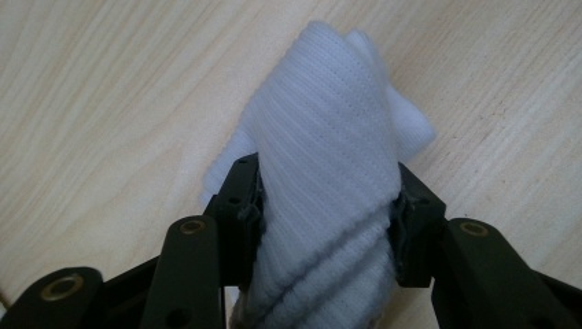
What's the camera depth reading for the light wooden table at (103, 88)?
141 mm.

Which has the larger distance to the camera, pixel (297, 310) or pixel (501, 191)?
Pixel (501, 191).

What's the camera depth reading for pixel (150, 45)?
139 mm.

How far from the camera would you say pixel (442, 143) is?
110 mm.

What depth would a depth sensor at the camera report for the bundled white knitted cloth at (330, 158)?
82 mm.

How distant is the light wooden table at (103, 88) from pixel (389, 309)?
157 mm.

